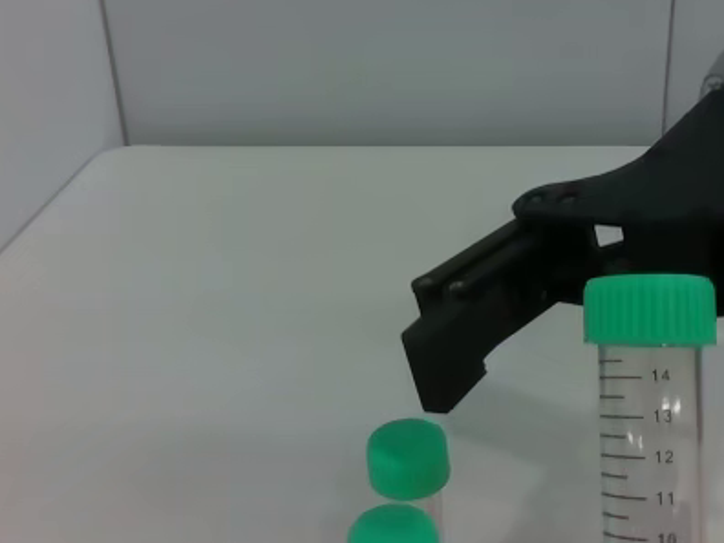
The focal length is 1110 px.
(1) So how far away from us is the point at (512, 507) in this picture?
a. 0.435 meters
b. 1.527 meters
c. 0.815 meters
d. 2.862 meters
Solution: a
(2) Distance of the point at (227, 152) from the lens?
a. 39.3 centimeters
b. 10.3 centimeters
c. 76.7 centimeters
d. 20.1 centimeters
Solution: c
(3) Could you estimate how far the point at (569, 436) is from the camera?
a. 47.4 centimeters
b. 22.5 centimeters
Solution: a
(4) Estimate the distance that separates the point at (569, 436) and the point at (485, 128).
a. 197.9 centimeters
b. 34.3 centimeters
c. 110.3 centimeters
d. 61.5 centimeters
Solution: b
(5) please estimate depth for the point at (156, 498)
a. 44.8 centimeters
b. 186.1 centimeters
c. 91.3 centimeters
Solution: a
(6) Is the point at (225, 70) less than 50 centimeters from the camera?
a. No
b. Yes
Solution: a
